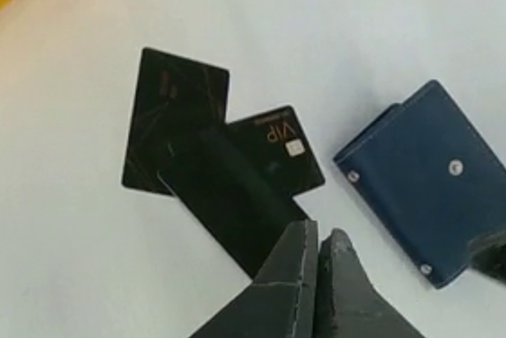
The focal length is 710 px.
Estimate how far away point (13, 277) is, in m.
0.331
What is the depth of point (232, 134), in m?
0.408
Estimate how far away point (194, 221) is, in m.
0.382
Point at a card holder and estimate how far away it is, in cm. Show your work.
Position in the image: (420, 165)
Edges: (384, 222), (485, 143)
Size in pixels = √((485 − 384)² + (222 − 143)²) = 128 px
Physical size ≈ 8.0 cm
Distance from the camera = focal length × physical size ÷ size in pixels = 710 × 8.0 ÷ 128 = 44.4 cm
